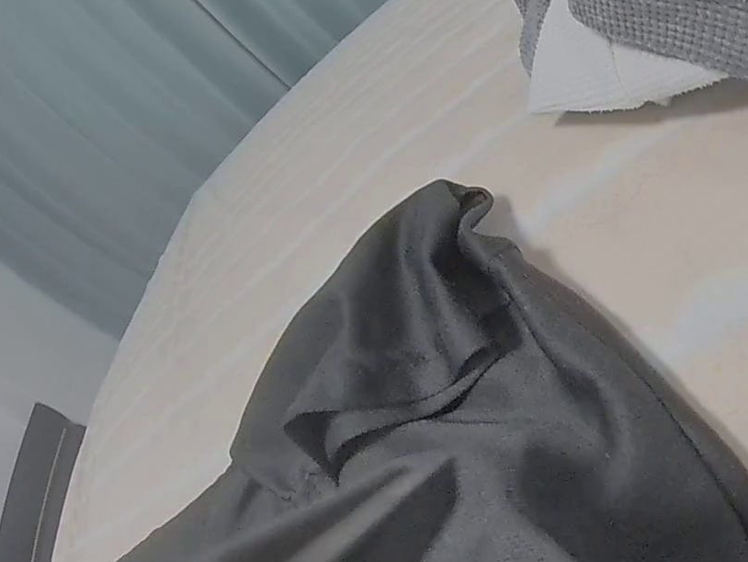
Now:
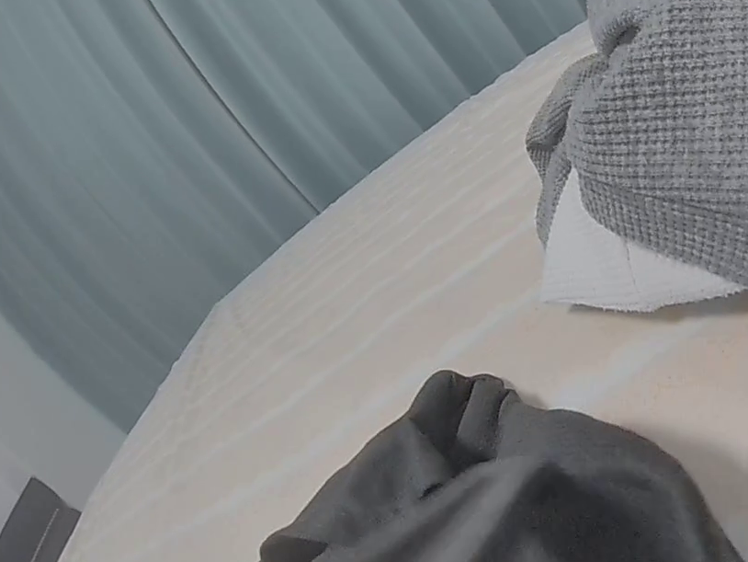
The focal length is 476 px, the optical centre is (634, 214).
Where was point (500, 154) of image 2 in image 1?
[478, 2]
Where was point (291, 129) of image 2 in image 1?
[255, 6]
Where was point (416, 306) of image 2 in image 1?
[403, 145]
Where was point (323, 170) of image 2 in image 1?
[290, 46]
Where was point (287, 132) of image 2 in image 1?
[250, 11]
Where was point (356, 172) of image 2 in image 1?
[331, 45]
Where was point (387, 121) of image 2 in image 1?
out of view
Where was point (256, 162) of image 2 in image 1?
[222, 45]
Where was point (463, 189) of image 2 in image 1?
[441, 39]
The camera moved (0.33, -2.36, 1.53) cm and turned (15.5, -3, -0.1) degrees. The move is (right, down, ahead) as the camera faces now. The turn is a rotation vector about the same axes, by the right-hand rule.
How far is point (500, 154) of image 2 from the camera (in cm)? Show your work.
Same point in image 1: (478, 2)
Lens distortion: too large to triangulate
Depth by eye ≈ 45.2 cm
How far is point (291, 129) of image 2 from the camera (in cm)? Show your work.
Same point in image 1: (255, 6)
Lens distortion: too large to triangulate
Depth by eye ≈ 116.6 cm
